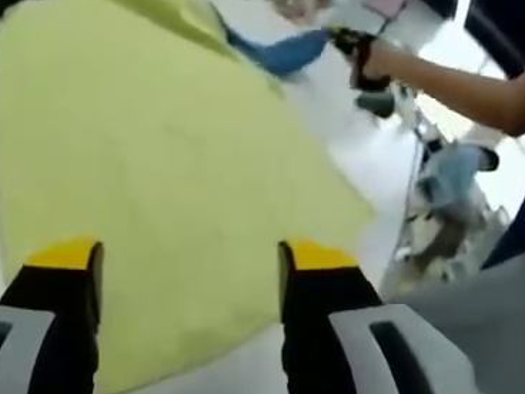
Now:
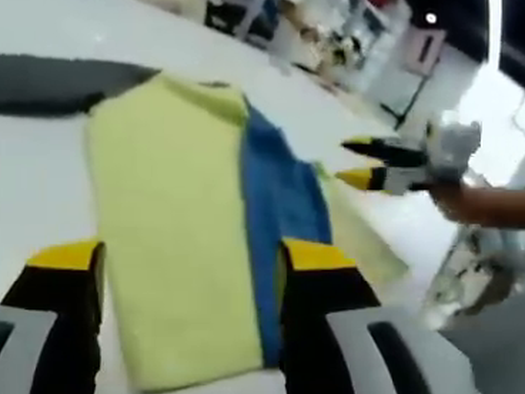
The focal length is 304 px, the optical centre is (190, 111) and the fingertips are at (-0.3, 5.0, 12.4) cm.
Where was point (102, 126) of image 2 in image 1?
[16, 29]
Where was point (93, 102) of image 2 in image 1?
[9, 3]
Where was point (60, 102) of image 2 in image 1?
out of view
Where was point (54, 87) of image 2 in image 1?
out of view
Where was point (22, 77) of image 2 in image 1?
out of view
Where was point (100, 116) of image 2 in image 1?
[14, 19]
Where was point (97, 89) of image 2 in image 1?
out of view
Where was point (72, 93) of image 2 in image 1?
out of view
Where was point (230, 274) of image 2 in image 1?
[173, 220]
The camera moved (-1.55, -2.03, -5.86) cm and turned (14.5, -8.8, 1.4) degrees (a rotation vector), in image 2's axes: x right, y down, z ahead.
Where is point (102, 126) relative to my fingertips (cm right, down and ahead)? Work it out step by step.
Match in image 1: (16, 29)
Lens distortion: too large to triangulate
Depth by eye ≈ 28.8 cm
Right of the camera ≈ -8.7 cm
Down from the camera ≈ 1.4 cm
Offset = (right, down, depth) − fingertips = (-8.7, 1.4, 28.8) − (-0.3, 5.0, 12.4) = (-8.4, -3.6, 16.4) cm
Would the fingertips close on that exact spot? no
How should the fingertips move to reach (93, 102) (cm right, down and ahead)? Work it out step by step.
Match in image 1: (9, 3)
Lens distortion: too large to triangulate
Depth by eye ≈ 31.0 cm
Right of the camera ≈ -10.3 cm
Down from the camera ≈ -1.0 cm
Offset = (right, down, depth) − fingertips = (-10.3, -1.0, 31.0) − (-0.3, 5.0, 12.4) = (-10.0, -6.0, 18.6) cm
Would the fingertips close on that exact spot? no
